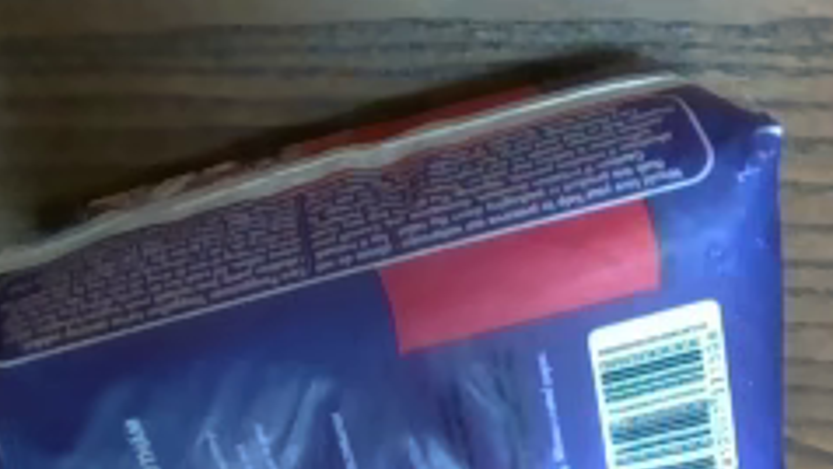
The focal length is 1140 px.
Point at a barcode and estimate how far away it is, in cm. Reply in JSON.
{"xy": [659, 355], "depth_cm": 16.0}
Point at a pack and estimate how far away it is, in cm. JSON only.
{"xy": [379, 369], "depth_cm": 16.0}
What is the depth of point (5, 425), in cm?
16.6
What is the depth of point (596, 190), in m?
0.156
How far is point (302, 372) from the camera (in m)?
0.161
